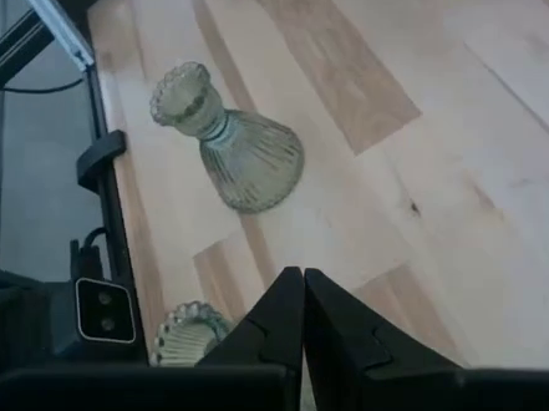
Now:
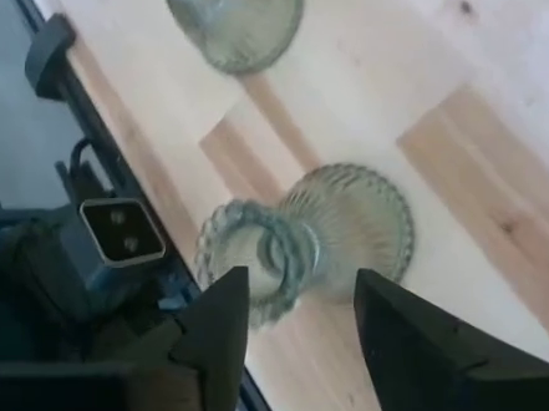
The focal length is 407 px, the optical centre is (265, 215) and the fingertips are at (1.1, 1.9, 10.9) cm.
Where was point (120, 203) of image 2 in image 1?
[111, 286]
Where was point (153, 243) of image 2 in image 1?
[126, 330]
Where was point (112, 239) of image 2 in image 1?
[92, 316]
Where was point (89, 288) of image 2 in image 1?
[56, 353]
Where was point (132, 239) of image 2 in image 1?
[109, 321]
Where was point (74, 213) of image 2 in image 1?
[69, 285]
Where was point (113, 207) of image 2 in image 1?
[104, 289]
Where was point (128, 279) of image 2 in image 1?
[93, 356]
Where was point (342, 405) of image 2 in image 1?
out of view
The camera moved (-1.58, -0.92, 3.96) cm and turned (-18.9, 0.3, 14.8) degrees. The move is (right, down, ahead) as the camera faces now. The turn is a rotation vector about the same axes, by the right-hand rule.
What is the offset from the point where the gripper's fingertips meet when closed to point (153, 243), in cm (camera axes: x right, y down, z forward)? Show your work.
In image 1: (126, 330)
Lens distortion: small, but the parallax is too slight for a reliable depth
Depth ≈ 23.9 cm
Right of the camera = (x − centre x) × depth ÷ focal length = (153 − 265) × 23.9 ÷ 407 = -6.6 cm
Down from the camera = (y − centre y) × depth ÷ focal length = (243 − 215) × 23.9 ÷ 407 = 1.6 cm
Offset = (right, down, depth) − fingertips = (-6.6, 1.6, 23.9) − (1.1, 1.9, 10.9) = (-7.7, -0.3, 13.0) cm
Between the fingers? no
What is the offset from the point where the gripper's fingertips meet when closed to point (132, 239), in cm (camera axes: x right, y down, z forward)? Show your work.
In image 1: (109, 321)
Lens distortion: small
With the camera's turn undone = (109, 321) rotated by (18.9, -0.3, -14.8) degrees = (128, 221)
Disparity in y = 221 − 239 = -18 px
Pixels from centre = 221 − 215 = 6 px
Depth = (focal length × move down − pixels from centre × move ahead) ÷ disparity = (407 × (-0.92) − 6 × 3.96) ÷ (-18) = (-374.44 − 23.76) ÷ (-18) = -398.2 ÷ (-18) = 22.1 cm
Right of the camera = (x − centre x) × depth ÷ focal length = (132 − 265) × 22.1 ÷ 407 = -7.2 cm
Down from the camera = (y − centre y) × depth ÷ focal length = (239 − 215) × 22.1 ÷ 407 = 1.3 cm
Offset = (right, down, depth) − fingertips = (-7.2, 1.3, 22.1) − (1.1, 1.9, 10.9) = (-8.3, -0.6, 11.2) cm
Between the fingers? no
